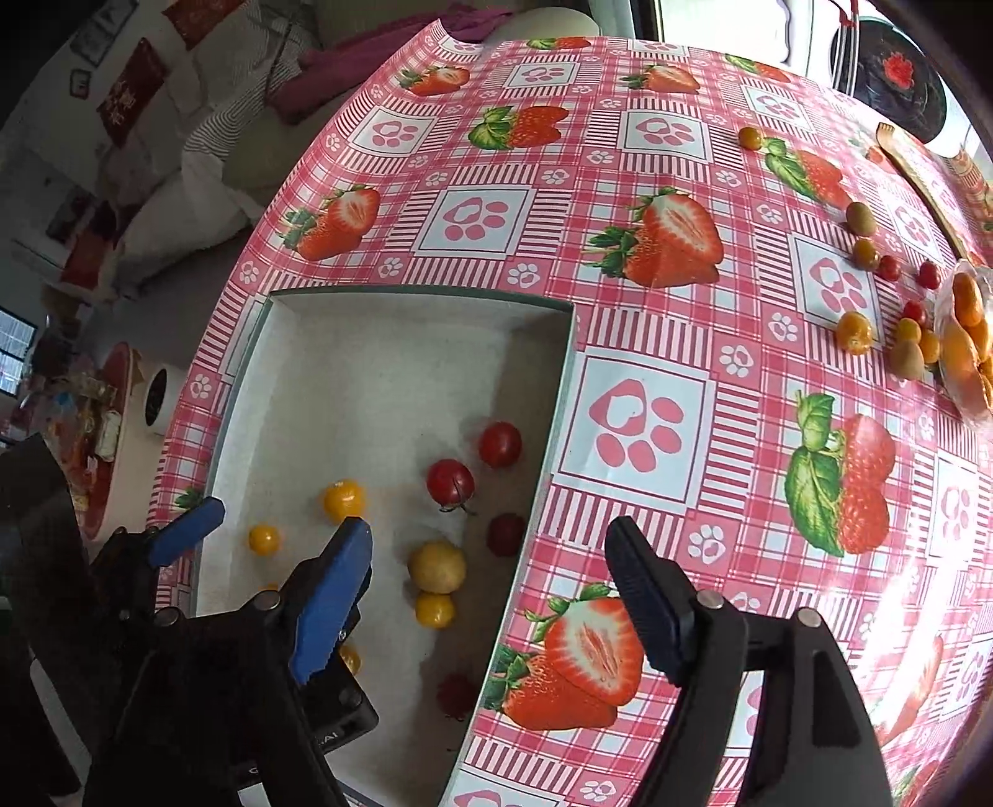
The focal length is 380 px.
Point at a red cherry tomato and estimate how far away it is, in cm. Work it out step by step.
Location: (501, 438)
Edges: (500, 421), (500, 467)
Span in pixels = 467 - 421 = 46 px
True span: about 2.2 cm
Distance from the camera = focal length * true span / span in pixels = 380 * 2.2 / 46 = 18.2 cm
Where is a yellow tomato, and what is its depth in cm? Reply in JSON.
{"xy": [264, 536], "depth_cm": 19.9}
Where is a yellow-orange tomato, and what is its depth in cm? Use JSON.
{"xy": [346, 497], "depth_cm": 19.0}
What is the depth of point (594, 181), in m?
0.22
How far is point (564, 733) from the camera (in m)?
0.14
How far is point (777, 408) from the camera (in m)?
0.15
